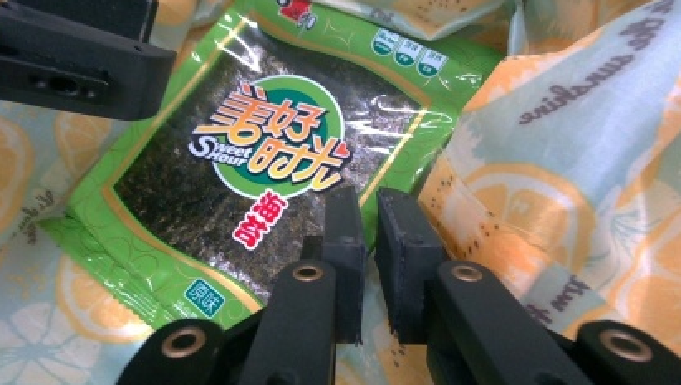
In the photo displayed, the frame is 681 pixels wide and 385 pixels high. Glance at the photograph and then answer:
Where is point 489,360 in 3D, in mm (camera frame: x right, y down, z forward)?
(20, 22, 48)

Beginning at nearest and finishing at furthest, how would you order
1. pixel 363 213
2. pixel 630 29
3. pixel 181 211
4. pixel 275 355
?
pixel 275 355 → pixel 630 29 → pixel 363 213 → pixel 181 211

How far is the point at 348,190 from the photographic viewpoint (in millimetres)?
103

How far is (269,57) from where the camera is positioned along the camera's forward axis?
0.144 metres

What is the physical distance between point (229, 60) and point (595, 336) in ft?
0.473

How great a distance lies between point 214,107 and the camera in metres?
0.139

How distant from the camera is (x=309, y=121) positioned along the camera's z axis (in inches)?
5.23

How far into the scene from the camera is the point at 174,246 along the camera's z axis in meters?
0.122

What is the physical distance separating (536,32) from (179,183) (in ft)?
0.430

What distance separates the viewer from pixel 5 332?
122 mm

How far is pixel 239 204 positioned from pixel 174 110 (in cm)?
4.9

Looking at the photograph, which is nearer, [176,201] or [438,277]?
[438,277]

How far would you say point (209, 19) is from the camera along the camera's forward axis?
0.154m

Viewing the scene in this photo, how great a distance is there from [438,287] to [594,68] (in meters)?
0.052

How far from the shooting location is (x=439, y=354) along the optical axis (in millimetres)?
66

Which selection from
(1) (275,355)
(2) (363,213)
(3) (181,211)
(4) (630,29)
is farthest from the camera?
(3) (181,211)

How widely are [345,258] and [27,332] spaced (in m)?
0.128

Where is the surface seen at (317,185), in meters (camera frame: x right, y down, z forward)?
(-0.008, -0.003, 0.124)

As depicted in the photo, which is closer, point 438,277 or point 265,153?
point 438,277

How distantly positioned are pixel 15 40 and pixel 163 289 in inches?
3.08

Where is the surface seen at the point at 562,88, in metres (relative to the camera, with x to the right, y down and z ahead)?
(0.044, -0.021, 0.072)

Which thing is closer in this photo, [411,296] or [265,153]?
[411,296]

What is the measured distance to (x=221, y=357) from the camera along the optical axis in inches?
2.06
